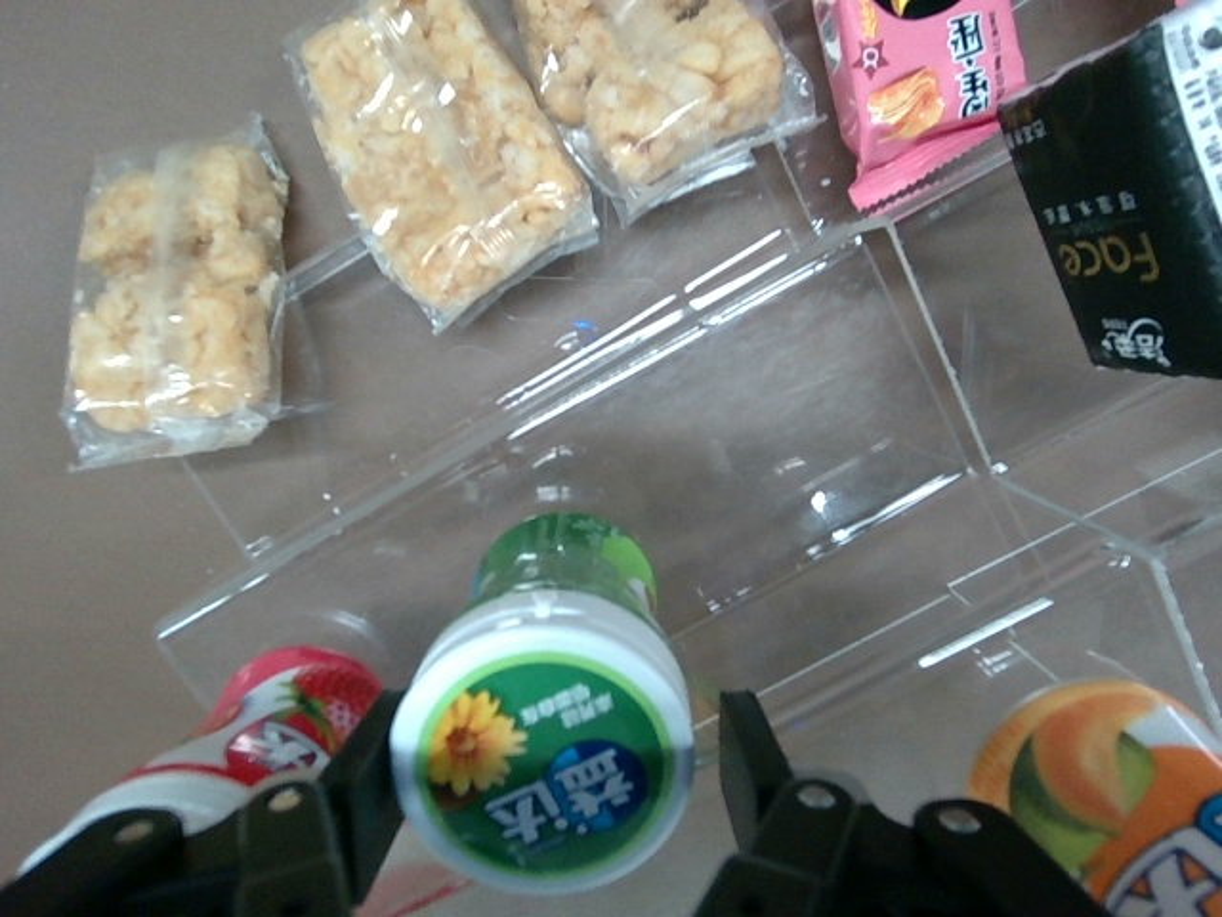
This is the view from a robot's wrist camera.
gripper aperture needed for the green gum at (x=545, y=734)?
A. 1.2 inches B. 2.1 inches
B
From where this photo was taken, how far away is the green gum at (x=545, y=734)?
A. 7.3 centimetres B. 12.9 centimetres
B
